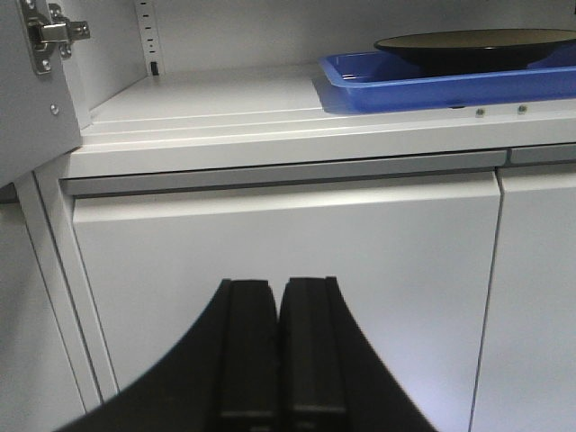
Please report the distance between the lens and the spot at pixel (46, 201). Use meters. 0.433
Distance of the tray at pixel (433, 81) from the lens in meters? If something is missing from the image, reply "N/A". 0.429
